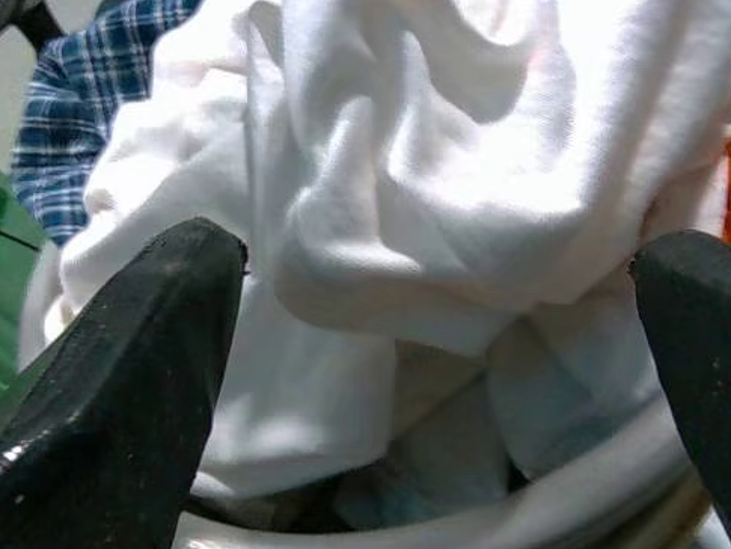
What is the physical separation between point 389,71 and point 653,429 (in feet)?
0.352

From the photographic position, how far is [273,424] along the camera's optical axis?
170mm

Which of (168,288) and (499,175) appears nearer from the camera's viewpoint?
(168,288)

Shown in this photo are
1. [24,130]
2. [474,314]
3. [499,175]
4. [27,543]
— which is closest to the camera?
[27,543]

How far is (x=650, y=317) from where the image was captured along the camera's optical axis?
0.097 metres

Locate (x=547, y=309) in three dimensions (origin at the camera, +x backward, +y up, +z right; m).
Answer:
(-0.172, -0.010, 0.053)

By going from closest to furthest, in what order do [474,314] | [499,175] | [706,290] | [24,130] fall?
[706,290] < [499,175] < [474,314] < [24,130]

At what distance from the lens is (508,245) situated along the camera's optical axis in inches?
4.28

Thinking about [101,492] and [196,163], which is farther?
[196,163]

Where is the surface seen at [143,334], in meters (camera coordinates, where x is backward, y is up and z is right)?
(-0.070, -0.007, -0.025)

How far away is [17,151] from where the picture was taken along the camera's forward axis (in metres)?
0.308

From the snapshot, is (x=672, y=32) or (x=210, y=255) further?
(x=672, y=32)

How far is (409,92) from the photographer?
0.374ft

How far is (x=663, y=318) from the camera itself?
0.092m

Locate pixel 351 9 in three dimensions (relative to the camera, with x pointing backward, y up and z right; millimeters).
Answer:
(-105, 48, -2)

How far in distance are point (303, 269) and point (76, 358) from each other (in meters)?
0.051

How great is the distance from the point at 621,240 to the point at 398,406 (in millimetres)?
97

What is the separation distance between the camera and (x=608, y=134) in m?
0.115

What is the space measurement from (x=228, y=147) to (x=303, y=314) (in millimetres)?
68

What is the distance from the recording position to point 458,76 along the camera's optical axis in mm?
122

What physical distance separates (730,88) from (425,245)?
84 millimetres

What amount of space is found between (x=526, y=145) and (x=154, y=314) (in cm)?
8.0

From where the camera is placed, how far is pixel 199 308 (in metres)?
0.084
